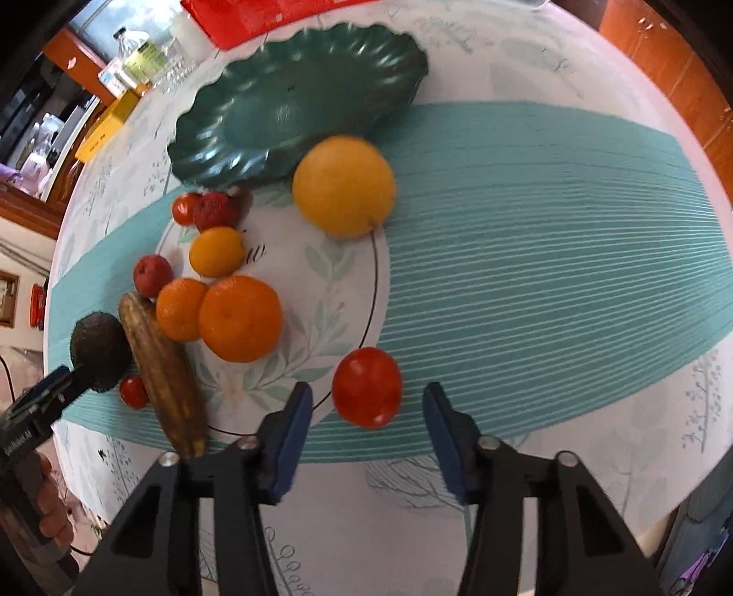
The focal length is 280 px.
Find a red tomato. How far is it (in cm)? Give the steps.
Location: (367, 379)
Edges: (354, 424), (381, 351)
Size in the image = sqrt((381 - 354)^2 + (424 - 351)^2) = 78 px
True size ≈ 3.6 cm
Distance from the camera = focal length * true size / size in the image = 280 * 3.6 / 78 = 12.9 cm
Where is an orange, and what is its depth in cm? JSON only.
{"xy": [240, 315], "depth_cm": 12.4}
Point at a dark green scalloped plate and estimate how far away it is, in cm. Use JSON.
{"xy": [309, 87], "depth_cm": 18.0}
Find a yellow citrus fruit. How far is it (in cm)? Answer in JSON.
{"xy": [344, 189], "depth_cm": 11.5}
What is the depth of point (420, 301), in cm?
14.5
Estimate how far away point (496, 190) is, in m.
0.146
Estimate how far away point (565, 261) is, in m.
0.133
